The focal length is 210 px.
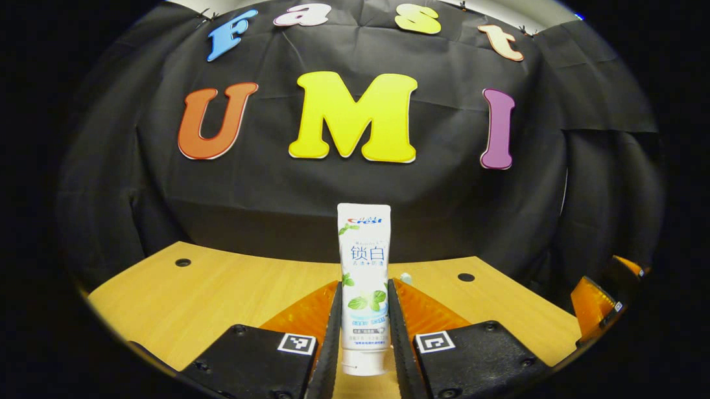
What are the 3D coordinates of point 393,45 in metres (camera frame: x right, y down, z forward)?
(0.116, -0.570, 0.484)

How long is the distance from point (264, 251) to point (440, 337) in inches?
23.84

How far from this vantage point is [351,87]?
0.51 meters

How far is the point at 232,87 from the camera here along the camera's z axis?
485 mm

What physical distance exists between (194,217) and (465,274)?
846 millimetres

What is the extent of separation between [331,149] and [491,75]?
63.0 cm

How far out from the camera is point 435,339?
6.0cm

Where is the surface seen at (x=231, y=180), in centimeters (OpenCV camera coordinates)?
(-35.6, -6.1, 52.0)

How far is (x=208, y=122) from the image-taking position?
0.49 meters

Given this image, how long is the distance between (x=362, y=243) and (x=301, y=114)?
515 millimetres

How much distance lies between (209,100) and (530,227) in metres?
1.24

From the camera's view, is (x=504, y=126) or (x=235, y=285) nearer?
(x=235, y=285)

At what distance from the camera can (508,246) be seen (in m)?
0.59

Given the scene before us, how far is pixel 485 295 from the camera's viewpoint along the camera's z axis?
37.1 cm

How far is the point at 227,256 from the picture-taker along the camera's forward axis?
51.4cm

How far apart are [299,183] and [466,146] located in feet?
1.62

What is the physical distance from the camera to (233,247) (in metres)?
0.55

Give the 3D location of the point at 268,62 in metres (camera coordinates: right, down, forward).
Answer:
(-0.288, -0.500, 0.485)

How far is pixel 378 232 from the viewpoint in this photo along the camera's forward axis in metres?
0.13

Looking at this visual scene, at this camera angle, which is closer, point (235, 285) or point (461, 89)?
point (235, 285)
